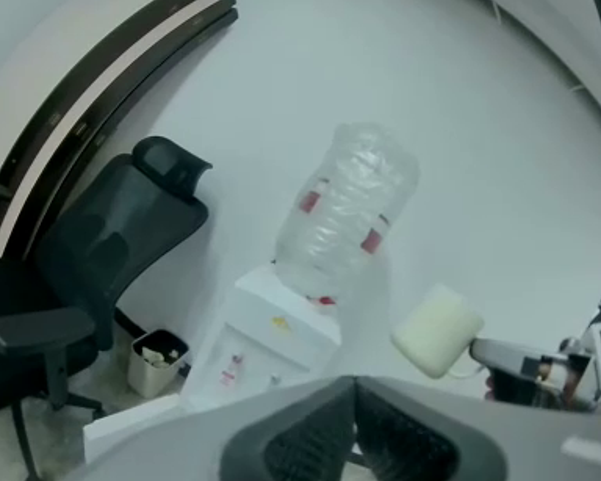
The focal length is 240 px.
the cup at x=437, y=329 observed depth ... 21.6 cm.
the cup at x=437, y=329 distance from the small bin at x=158, y=359 ... 112.6 cm.
the small bin at x=158, y=359 depth from viewpoint ... 91.4 cm.
nearest pick (pixel x=363, y=157, pixel x=551, y=216) ... Pixel x=363, y=157.
camera-to-pixel x=406, y=124 distance ... 92.5 cm.
depth margin pixel x=396, y=97 over pixel x=337, y=325 ... 31.7 cm.
pixel x=193, y=317/pixel x=166, y=206 farther from lens ... Pixel x=193, y=317.
